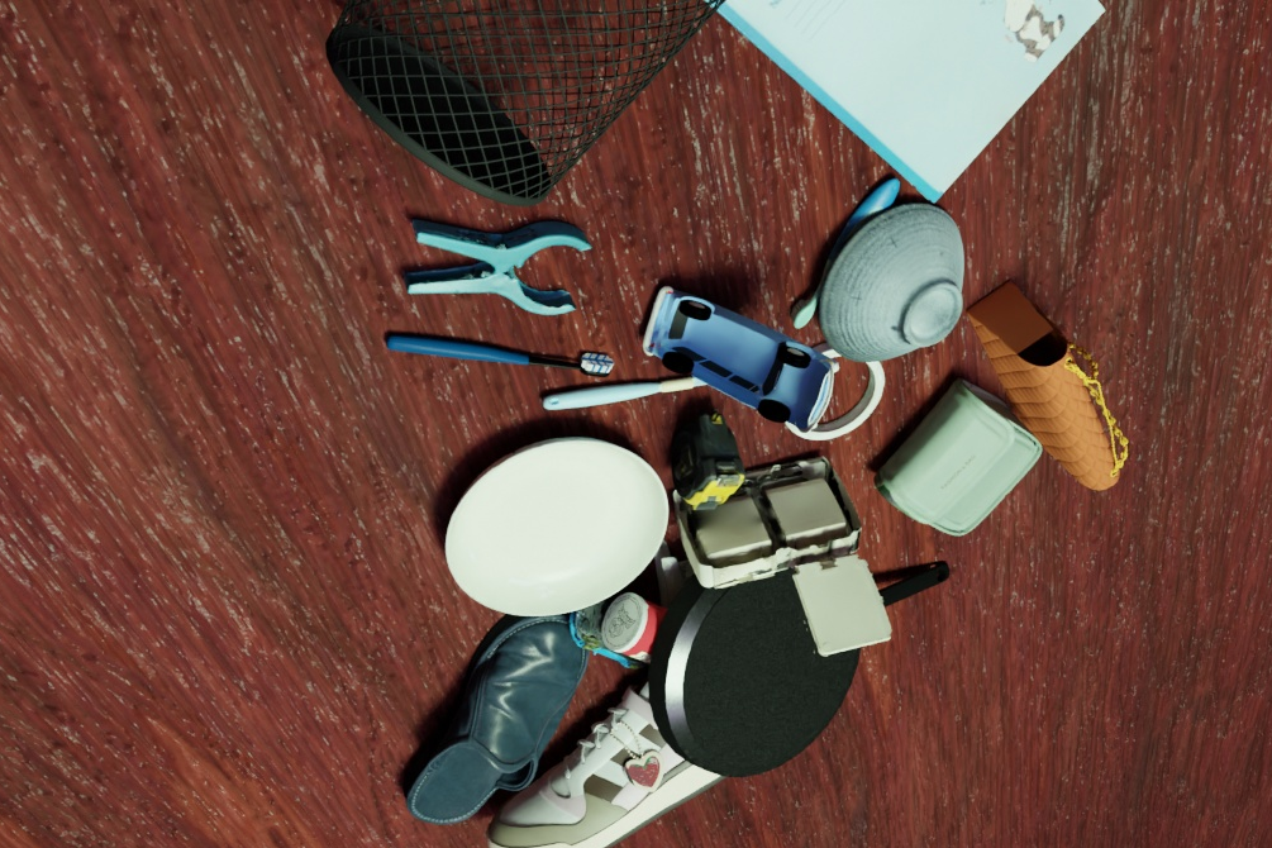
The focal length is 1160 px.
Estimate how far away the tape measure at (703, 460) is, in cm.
93.3
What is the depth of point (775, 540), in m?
0.929
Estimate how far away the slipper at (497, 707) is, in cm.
104.5
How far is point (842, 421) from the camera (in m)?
0.964
